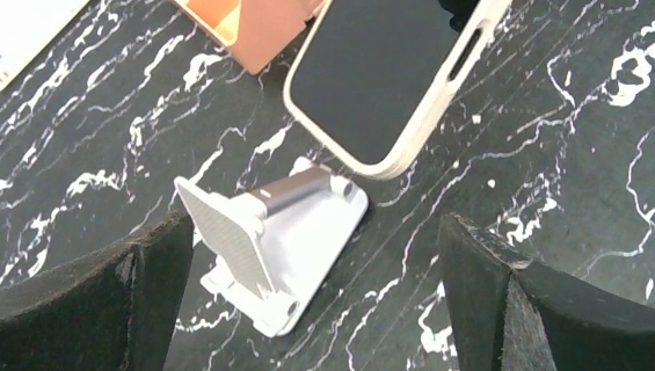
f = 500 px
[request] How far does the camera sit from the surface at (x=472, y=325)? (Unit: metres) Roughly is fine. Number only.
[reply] 0.11
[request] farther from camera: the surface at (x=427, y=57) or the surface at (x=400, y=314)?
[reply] surface at (x=400, y=314)
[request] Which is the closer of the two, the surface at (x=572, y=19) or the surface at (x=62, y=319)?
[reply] surface at (x=62, y=319)
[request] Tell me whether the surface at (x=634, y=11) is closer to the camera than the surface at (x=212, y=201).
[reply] No
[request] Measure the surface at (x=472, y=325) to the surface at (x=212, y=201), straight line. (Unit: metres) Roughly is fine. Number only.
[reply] 0.18
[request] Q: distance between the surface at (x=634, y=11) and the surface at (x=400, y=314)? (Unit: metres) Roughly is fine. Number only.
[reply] 0.26
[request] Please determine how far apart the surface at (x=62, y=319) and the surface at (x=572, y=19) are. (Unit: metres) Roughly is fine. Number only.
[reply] 0.37
